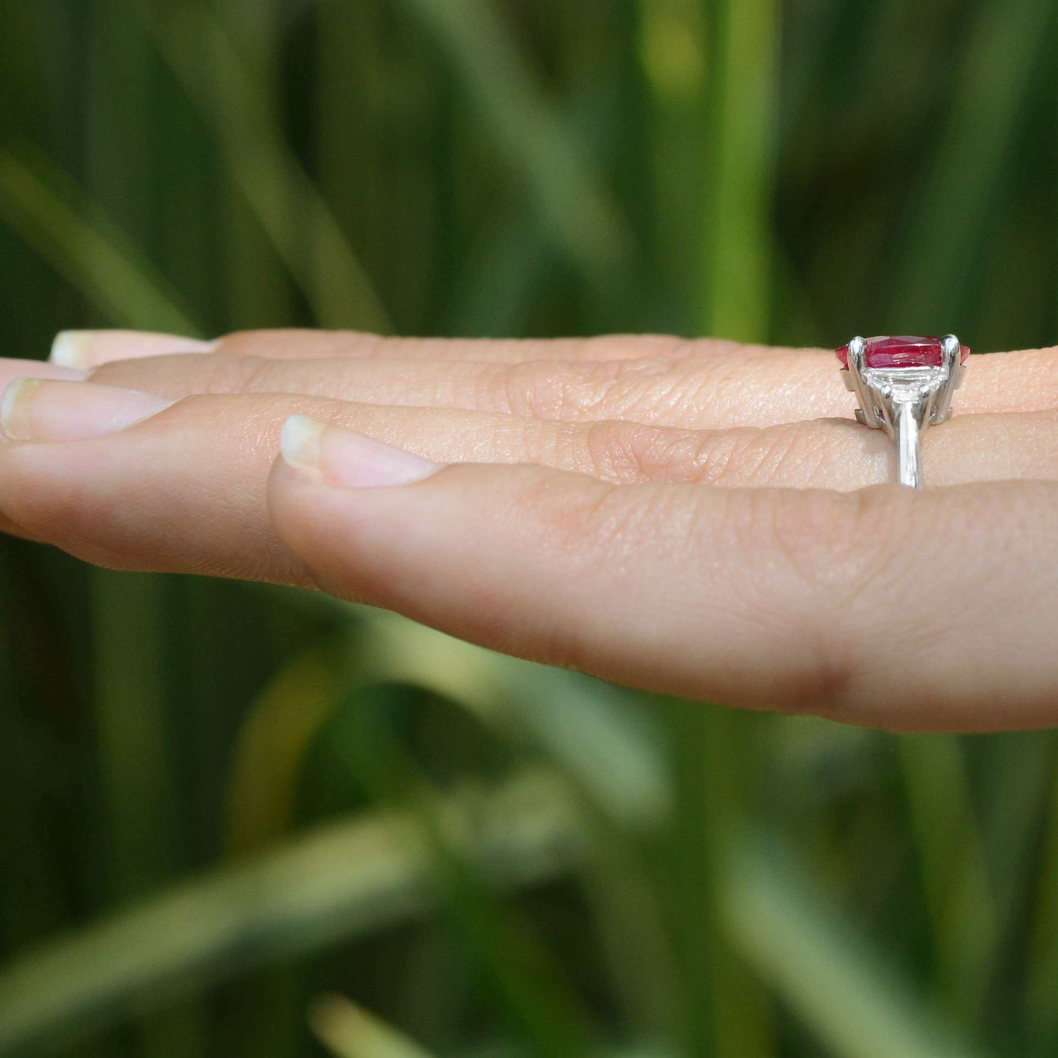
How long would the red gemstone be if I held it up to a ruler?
1.0 cm
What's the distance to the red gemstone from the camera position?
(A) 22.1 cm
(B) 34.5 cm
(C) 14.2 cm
C
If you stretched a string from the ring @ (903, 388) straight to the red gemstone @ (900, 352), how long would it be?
0.3 cm
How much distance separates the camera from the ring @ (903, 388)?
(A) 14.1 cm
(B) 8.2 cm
A
